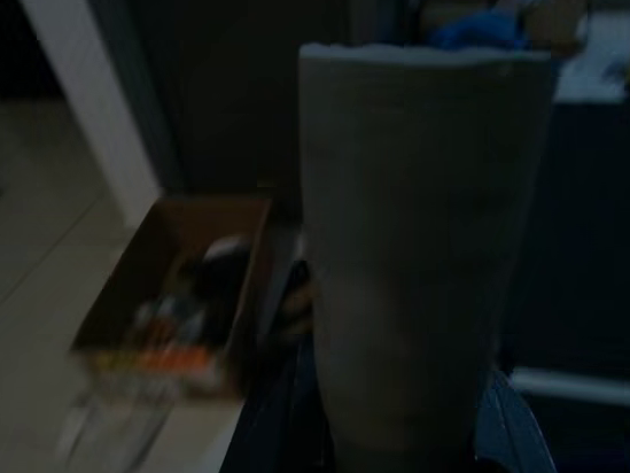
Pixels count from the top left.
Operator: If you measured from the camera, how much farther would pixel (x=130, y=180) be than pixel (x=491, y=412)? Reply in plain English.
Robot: 1090 millimetres, approximately.
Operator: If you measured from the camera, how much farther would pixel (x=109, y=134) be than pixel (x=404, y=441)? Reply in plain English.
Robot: 1009 millimetres, approximately.
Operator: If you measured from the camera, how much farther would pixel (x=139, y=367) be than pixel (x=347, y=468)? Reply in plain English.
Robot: 796 millimetres, approximately.
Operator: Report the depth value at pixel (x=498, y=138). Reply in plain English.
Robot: Roughly 57 millimetres.
